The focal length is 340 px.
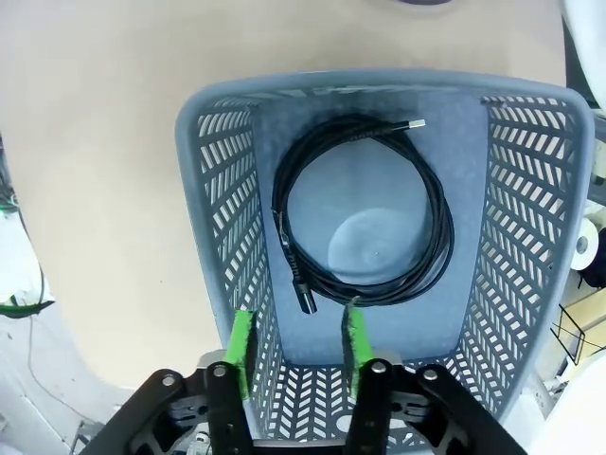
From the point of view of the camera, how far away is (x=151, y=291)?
34.6 cm

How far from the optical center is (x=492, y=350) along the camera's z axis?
0.27 m

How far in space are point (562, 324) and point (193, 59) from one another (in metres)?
1.89

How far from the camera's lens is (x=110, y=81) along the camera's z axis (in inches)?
9.95

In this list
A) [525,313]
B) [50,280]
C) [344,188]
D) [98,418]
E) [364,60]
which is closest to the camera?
[525,313]

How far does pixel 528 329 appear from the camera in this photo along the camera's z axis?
0.21 metres

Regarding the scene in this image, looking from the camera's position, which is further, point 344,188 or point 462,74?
point 344,188

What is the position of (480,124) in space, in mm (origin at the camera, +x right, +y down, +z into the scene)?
(151, -93, 252)

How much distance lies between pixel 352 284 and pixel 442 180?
0.13 m

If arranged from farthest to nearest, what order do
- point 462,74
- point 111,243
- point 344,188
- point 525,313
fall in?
point 111,243, point 344,188, point 525,313, point 462,74

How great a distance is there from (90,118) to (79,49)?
0.07 metres

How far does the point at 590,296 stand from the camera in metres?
1.24

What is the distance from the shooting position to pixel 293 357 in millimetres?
367

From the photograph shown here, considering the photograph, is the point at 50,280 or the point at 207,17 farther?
the point at 50,280

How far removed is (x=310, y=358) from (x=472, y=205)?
23.6 centimetres

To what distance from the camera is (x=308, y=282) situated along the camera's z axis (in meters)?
0.31

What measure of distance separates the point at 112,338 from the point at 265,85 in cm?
39.4

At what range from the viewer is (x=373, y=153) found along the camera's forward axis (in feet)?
0.88

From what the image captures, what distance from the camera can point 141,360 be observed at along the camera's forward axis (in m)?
0.40

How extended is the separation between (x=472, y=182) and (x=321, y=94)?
0.496ft

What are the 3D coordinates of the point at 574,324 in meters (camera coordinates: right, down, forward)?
(1.403, 0.465, 1.315)

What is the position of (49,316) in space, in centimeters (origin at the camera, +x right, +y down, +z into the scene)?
(-148.8, 48.2, 158.7)

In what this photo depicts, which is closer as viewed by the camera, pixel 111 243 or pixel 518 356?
pixel 518 356
